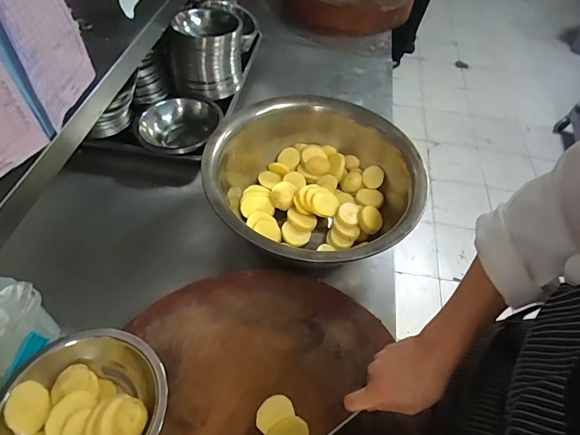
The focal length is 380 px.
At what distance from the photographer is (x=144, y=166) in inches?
36.17

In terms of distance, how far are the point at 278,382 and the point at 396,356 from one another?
0.588 ft

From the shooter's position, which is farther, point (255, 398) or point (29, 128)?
point (255, 398)

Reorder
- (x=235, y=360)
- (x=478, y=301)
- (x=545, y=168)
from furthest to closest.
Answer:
(x=545, y=168) → (x=235, y=360) → (x=478, y=301)

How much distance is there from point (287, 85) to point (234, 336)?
0.819 m

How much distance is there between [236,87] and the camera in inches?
40.87

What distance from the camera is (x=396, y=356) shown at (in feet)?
1.457

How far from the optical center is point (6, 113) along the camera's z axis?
1.323 feet

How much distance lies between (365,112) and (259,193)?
0.283 m

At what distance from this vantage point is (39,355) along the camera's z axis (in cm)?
49.0

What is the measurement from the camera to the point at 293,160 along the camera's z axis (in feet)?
2.797

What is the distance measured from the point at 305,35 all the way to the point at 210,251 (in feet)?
2.793

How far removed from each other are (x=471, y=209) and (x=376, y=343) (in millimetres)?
1524

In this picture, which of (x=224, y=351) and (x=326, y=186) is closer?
(x=224, y=351)

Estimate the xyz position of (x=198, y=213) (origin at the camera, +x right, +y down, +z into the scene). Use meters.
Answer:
(-0.198, -0.009, 0.838)

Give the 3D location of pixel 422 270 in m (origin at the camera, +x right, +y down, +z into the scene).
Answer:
(0.591, 0.233, 1.653)

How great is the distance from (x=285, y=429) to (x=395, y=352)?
0.550ft

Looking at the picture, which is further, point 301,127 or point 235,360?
point 301,127

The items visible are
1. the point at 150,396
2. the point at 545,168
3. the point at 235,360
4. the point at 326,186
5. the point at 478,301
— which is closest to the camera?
the point at 478,301

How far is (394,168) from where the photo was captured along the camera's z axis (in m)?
0.785

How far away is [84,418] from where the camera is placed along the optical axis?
1.536ft

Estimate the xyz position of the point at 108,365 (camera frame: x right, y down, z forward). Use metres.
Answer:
(-0.241, 0.198, 0.520)

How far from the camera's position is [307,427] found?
0.475 metres
